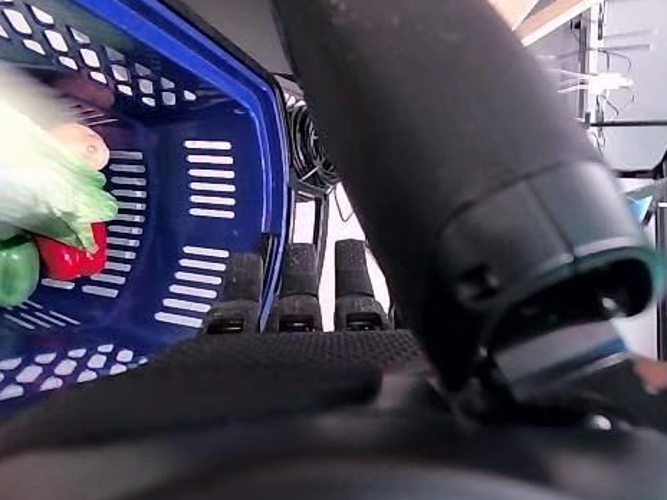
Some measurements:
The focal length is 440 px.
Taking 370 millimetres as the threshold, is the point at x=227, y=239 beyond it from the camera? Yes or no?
Yes.
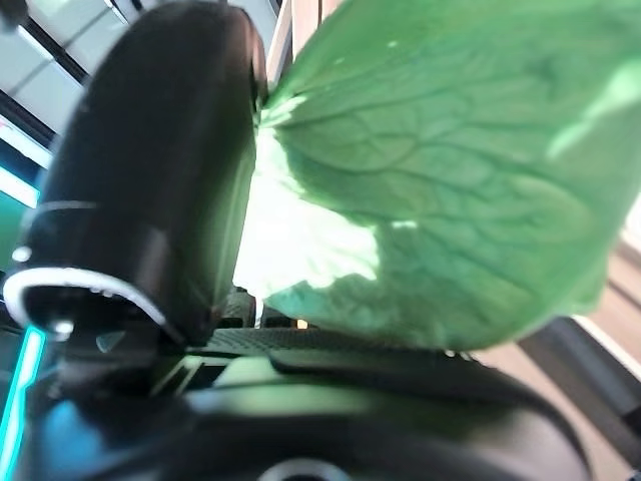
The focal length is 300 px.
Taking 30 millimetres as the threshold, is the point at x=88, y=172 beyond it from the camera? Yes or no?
Yes.
